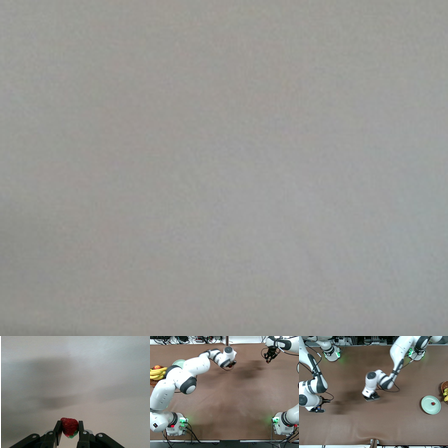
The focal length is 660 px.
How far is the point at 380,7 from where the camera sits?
23.7 centimetres

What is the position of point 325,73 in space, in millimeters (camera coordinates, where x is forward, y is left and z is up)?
(231, -35, 32)

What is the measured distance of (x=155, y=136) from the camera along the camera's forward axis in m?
0.219

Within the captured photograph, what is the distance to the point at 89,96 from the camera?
0.709 feet

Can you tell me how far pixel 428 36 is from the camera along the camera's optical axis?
0.784ft

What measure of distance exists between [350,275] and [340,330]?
0.019m

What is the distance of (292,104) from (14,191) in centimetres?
9.7

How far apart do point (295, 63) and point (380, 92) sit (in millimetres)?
32

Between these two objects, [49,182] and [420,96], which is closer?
[49,182]

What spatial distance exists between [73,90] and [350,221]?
4.06 inches

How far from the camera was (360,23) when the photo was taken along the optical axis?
0.772ft

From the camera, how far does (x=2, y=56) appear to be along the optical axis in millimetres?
213

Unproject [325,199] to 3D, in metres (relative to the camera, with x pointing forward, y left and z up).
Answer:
(0.227, -0.035, -0.011)

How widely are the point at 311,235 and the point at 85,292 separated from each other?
7.8cm

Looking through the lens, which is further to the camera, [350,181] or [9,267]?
[350,181]

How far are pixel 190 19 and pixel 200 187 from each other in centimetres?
5.7

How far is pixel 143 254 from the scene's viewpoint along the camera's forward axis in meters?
0.214

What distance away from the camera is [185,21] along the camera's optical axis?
224 mm

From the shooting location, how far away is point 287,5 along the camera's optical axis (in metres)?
0.231

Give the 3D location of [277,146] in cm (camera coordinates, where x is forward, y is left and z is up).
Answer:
(22.6, -1.8, 0.7)
